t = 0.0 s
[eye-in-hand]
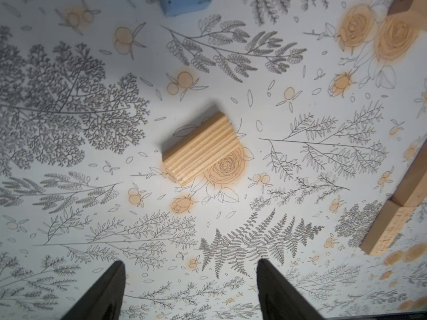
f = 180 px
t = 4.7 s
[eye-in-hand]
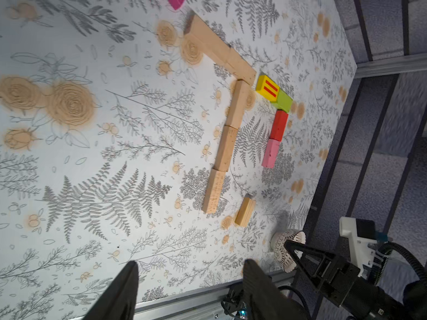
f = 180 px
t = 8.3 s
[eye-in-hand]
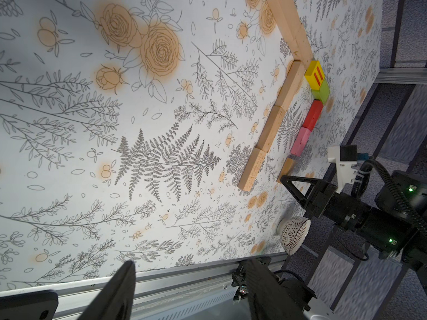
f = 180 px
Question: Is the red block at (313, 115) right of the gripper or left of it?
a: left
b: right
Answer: b: right

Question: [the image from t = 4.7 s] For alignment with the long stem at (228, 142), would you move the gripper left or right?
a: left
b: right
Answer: b: right

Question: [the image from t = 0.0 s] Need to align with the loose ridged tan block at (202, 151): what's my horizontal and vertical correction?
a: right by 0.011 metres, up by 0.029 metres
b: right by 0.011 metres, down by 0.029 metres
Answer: a: right by 0.011 metres, up by 0.029 metres

